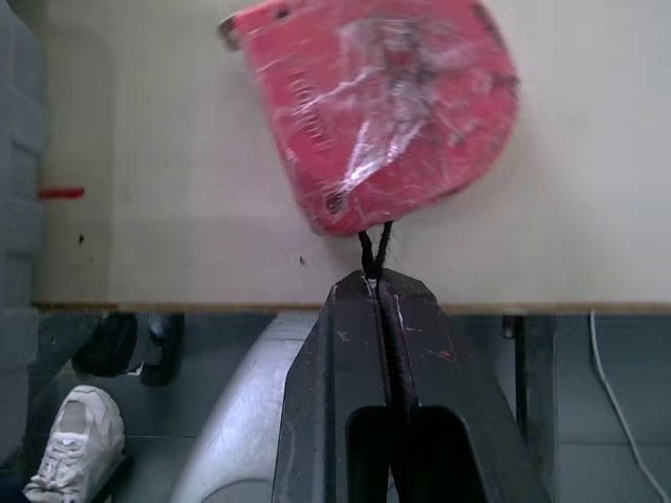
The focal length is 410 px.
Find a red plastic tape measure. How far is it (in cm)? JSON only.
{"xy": [388, 105], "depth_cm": 9.2}
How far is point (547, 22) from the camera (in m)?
0.110
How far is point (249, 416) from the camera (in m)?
0.211
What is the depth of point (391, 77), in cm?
9.3
